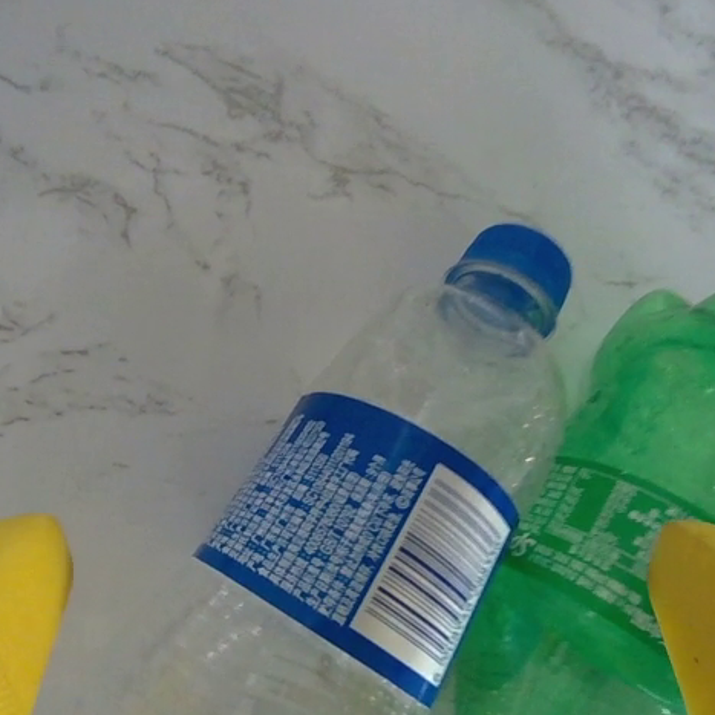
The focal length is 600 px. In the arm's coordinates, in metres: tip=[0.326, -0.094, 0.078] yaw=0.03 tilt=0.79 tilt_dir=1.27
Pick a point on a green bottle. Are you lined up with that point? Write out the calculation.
Green bottle: pixel (711, 418)
Going straight down, the gripper lands at: (341, 545)
Offset right in the picture ≈ 0.093 m
Offset up in the picture ≈ 0.028 m
Picture right, in the arm's axes = (cos(yaw), sin(yaw)) = (cos(0.03), sin(0.03)) = (1.000, 0.030)
Picture up, in the arm's axes = (-sin(yaw), cos(yaw)) = (-0.030, 1.000)
Move = offset right × picture right + offset up × picture up = 0.093 × (1.000, 0.030) + 0.028 × (-0.030, 1.000) = (0.092, 0.031) m
Target = tip + move = (0.326, -0.094) + (0.092, 0.031) = (0.418, -0.063) m
Distance to move = √(0.092² + 0.031²) = 0.097 m
Lined up (within 0.02 m)? 0.097 ≥ 0.02, so no
